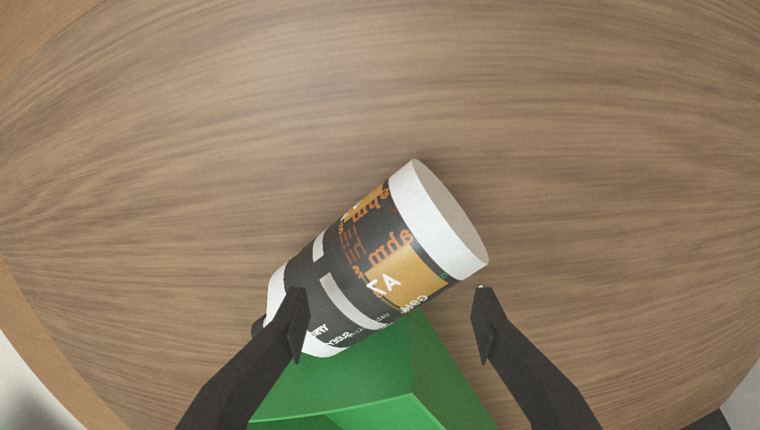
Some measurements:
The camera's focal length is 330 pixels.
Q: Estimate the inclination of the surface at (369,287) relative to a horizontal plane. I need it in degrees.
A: 13
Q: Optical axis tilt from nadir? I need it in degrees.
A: 27
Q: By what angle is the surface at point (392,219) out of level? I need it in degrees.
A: 47
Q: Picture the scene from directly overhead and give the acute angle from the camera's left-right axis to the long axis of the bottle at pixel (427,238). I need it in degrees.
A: 42
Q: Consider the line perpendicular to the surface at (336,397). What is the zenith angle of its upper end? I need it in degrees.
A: 90
